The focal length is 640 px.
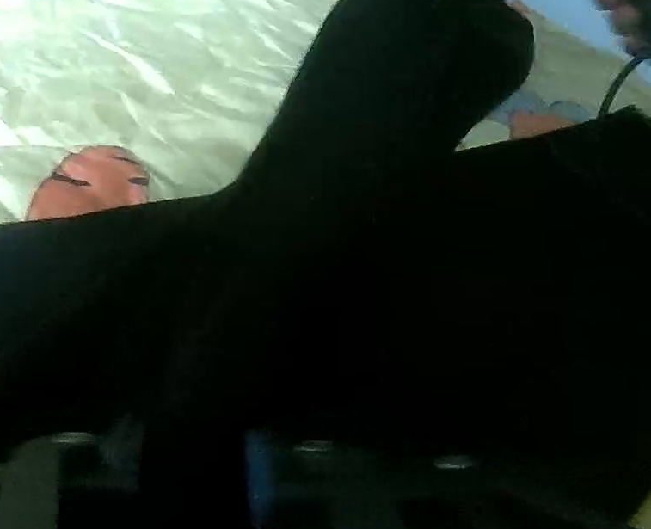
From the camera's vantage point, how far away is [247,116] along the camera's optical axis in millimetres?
282

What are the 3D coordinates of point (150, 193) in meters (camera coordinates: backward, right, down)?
(-0.229, -0.064, -0.026)

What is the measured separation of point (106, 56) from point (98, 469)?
0.263 meters

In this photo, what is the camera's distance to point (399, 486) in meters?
0.087

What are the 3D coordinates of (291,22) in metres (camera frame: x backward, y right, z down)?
(-0.376, -0.017, -0.148)

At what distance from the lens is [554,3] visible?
0.834m

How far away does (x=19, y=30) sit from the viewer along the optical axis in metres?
0.305

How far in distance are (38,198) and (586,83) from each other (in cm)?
37.8

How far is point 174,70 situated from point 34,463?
0.255m

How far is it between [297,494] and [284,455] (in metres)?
0.014

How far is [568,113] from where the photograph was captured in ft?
1.231

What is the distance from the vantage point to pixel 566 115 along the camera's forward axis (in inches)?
14.65

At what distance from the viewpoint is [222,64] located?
0.316m

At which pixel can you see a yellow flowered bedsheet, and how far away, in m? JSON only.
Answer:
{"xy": [38, 31], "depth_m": 0.308}

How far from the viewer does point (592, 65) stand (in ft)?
1.522
